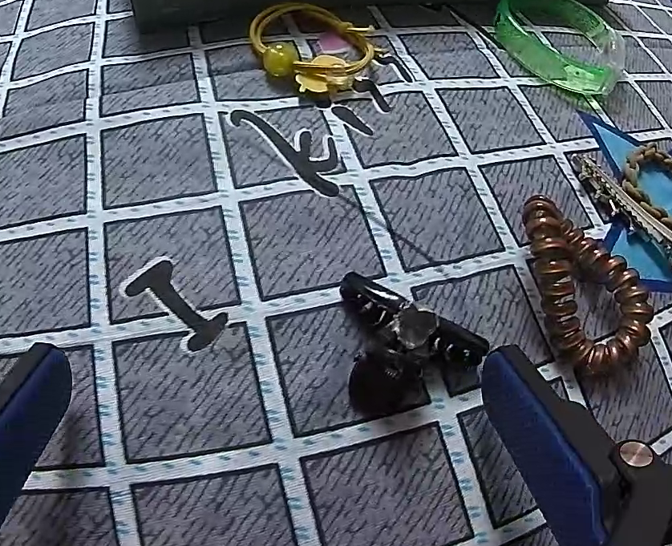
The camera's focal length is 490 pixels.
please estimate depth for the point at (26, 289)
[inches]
5.0 inches.
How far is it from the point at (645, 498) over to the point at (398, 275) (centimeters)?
Roughly 9.7 centimeters.
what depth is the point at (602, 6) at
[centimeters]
Its depth is about 25.5 centimeters.
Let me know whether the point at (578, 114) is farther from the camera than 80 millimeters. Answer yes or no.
Yes.
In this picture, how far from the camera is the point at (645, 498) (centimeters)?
6.2 centimeters, roughly.
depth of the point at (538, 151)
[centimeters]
The point at (538, 151) sits about 18.0 centimeters away.
